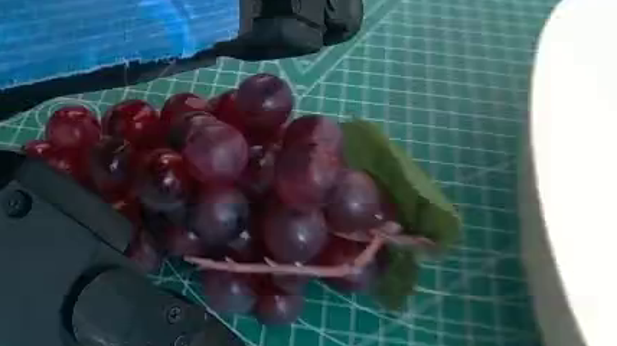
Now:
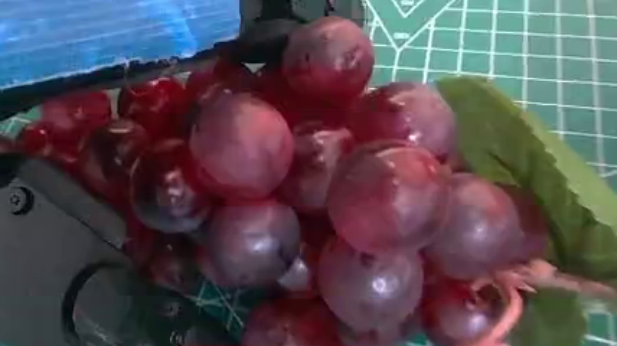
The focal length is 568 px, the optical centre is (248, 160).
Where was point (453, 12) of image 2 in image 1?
[337, 71]
